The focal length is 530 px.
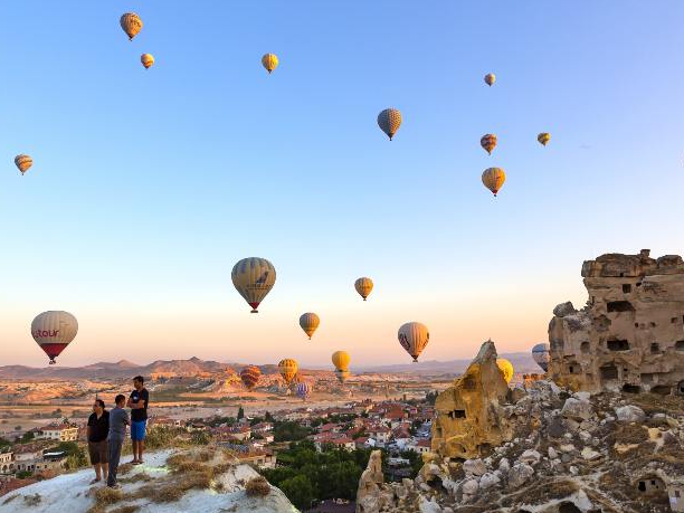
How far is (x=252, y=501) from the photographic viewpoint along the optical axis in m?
8.93

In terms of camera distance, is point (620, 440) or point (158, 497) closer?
point (158, 497)

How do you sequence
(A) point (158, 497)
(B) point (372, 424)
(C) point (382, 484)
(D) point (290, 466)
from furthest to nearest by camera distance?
(B) point (372, 424) > (D) point (290, 466) > (C) point (382, 484) > (A) point (158, 497)

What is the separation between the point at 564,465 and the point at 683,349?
9725 millimetres

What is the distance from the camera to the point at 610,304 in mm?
25535

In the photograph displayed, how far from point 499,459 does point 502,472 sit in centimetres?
118

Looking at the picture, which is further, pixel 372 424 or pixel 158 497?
pixel 372 424

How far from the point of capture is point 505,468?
782 inches

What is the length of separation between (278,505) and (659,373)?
21.8 m

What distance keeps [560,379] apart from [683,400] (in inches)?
200

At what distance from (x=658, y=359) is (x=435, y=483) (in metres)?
11.7

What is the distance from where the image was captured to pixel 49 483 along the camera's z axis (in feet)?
34.7

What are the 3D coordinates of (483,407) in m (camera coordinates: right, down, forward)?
(6.30, 6.74, 23.94)

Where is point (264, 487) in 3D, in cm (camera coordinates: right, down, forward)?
(-134, 398, 915)

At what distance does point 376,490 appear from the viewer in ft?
73.9

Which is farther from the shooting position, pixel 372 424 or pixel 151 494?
pixel 372 424

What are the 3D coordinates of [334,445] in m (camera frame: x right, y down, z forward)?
(-0.84, 21.10, 59.48)

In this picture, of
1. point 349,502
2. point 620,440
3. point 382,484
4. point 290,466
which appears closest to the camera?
point 620,440

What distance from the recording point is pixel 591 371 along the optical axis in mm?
24827

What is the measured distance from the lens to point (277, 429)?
257 feet

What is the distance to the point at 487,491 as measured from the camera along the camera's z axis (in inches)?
757

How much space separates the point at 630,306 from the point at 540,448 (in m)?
9.13

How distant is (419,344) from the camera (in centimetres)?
4335
